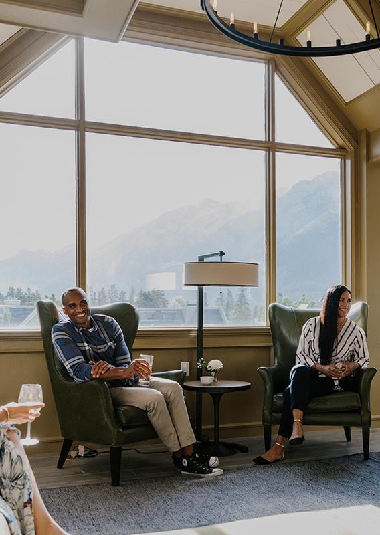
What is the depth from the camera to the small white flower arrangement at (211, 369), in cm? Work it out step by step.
Edge pixels: (196, 366), (223, 366)
Physical span parallel to the image plane ≈ 18.5 cm
Span in the image = 223 - 196 = 27 px
Focal length ≈ 610 px
Depth = focal length * physical span / span in the image = 610 * 18.5 / 27 = 418.0 cm
